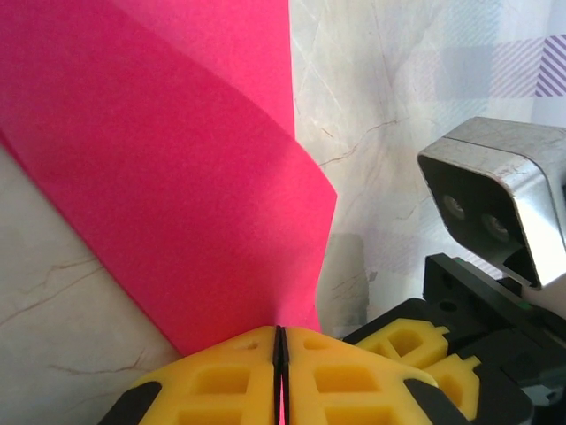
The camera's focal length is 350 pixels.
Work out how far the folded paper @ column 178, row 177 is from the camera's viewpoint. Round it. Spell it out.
Three inches.
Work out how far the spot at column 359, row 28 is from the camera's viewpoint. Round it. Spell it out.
Four inches.
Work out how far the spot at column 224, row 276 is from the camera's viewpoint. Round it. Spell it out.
Three inches.
